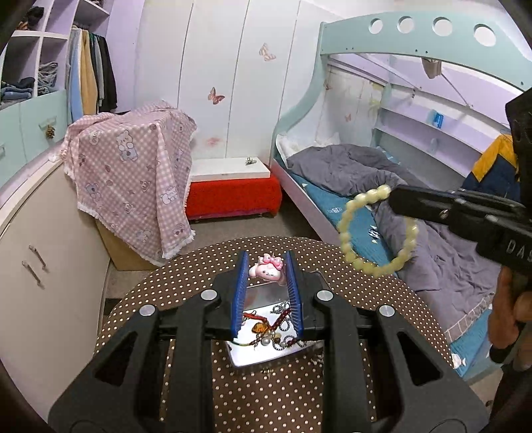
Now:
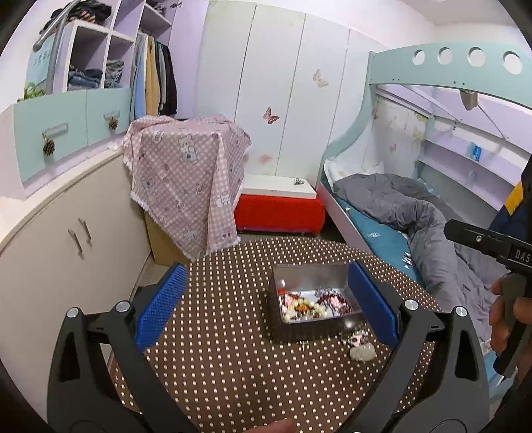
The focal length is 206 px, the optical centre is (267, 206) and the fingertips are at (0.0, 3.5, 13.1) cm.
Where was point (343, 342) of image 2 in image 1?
[314, 362]
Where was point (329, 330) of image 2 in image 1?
[294, 356]
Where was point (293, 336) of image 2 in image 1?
[253, 369]
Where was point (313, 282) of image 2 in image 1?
[268, 297]
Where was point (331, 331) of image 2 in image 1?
[298, 353]
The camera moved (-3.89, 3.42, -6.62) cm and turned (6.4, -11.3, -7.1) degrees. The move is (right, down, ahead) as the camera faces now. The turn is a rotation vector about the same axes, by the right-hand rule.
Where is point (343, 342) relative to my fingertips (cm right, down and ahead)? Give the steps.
Match in image 1: (314, 362)
Lens distortion: too large to triangulate
Depth by eye ≈ 23.3 cm
Right of the camera ≈ 11.0 cm
Down from the camera ≈ 19.5 cm
From the fingertips = (right, down, depth) - fingertips = (11.0, 19.5, 23.3) - (0.0, 3.5, 13.1) = (11.0, 16.0, 10.2) cm
Is that point where the fingertips would close? no
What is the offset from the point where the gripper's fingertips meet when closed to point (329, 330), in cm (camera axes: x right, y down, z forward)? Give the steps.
Match in image 1: (294, 356)
Lens distortion: too large to triangulate
Depth by eye ≈ 22.9 cm
Right of the camera ≈ 8.3 cm
Down from the camera ≈ 16.6 cm
From the fingertips = (right, down, depth) - fingertips = (8.3, 16.6, 22.9) - (0.0, 3.5, 13.1) = (8.3, 13.1, 9.8) cm
Is that point where the fingertips would close? no
